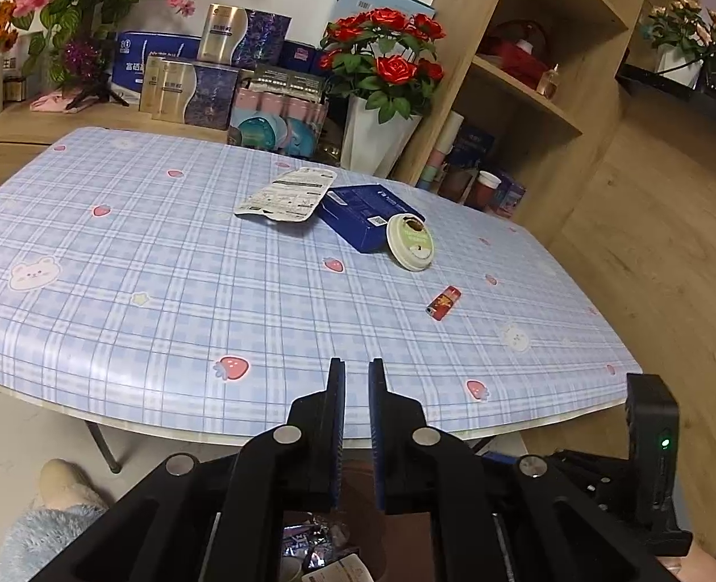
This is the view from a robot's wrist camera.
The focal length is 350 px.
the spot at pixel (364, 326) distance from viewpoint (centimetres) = 38.1
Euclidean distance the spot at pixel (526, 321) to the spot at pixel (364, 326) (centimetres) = 29.9
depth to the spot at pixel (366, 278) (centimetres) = 45.1
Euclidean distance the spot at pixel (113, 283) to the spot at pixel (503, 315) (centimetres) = 52.0
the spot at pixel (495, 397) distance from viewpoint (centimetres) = 36.5
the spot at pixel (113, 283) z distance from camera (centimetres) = 28.9
